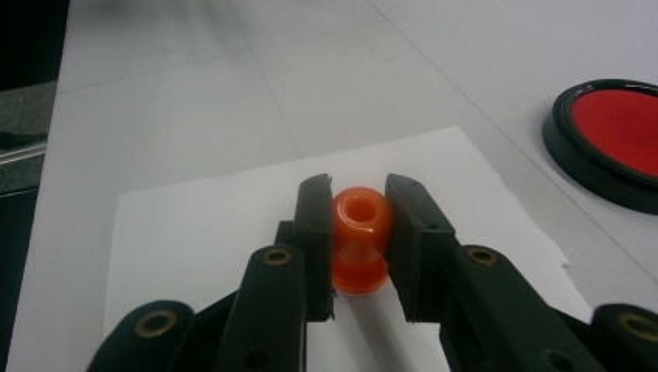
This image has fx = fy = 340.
Please determine how far apart the white paper sheet @ (x=193, y=225) and the orange plastic stamp @ (x=359, y=239) are.

8 cm

Please determine how far apart point (x=616, y=17) and point (x=429, y=222) are.

25 cm

Please determine how far apart point (x=483, y=78) and point (x=176, y=113) are.

16 cm

Please determine how far apart point (x=250, y=41) and point (x=514, y=149) are.

16 cm

Which one is more distant from the lens: the orange plastic stamp @ (x=359, y=239) or the white paper sheet @ (x=193, y=225)?

the white paper sheet

